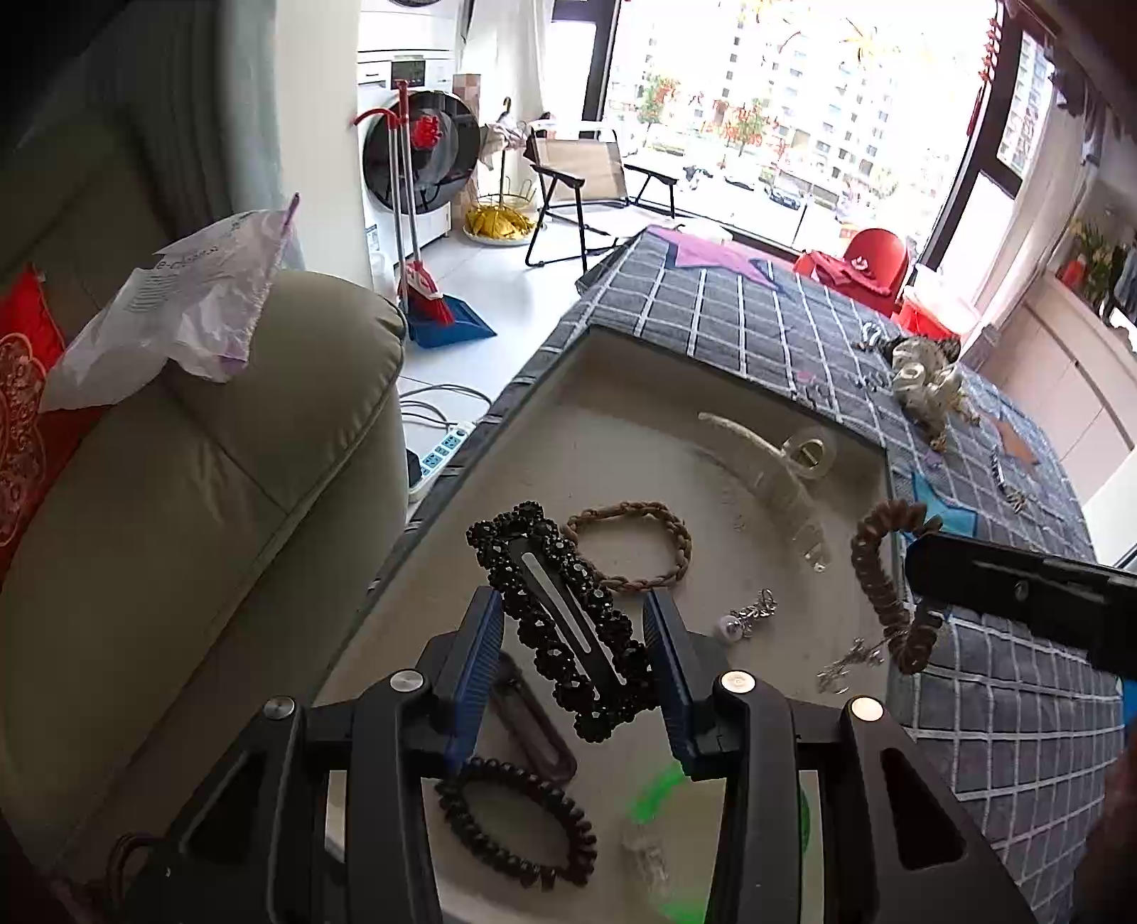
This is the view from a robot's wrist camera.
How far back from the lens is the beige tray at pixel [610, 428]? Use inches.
about 9.8 inches
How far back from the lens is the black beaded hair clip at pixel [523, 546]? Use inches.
about 5.4 inches
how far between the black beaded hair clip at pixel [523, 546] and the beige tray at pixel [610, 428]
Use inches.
about 5.1 inches
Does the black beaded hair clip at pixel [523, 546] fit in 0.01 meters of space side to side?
nope
